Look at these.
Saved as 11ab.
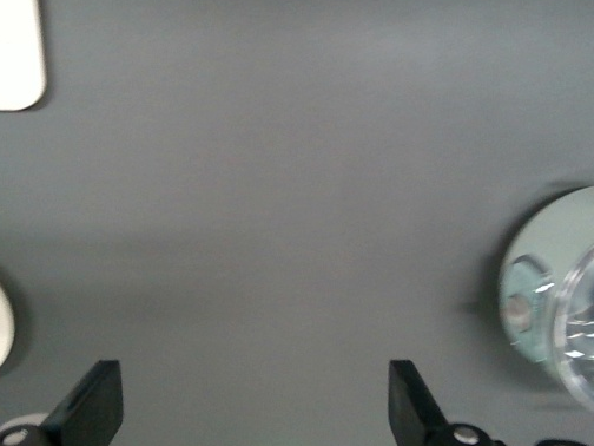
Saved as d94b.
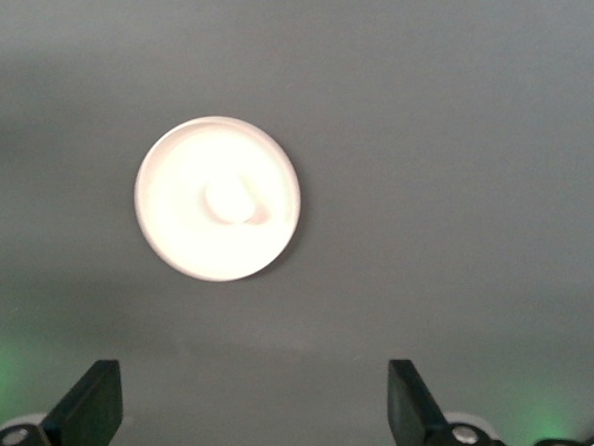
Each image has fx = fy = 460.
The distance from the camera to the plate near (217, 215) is 53.5cm.
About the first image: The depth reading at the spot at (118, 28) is 51.7cm.
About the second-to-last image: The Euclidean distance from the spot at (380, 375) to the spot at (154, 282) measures 33.1cm.
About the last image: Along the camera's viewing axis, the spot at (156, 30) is 52.9cm out.
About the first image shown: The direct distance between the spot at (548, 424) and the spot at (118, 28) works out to 77.5cm.
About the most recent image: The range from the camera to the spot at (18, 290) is 61.8cm.
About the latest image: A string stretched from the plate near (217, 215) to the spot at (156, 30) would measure 23.2cm.
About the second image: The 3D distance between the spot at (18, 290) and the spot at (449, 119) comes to 61.1cm.
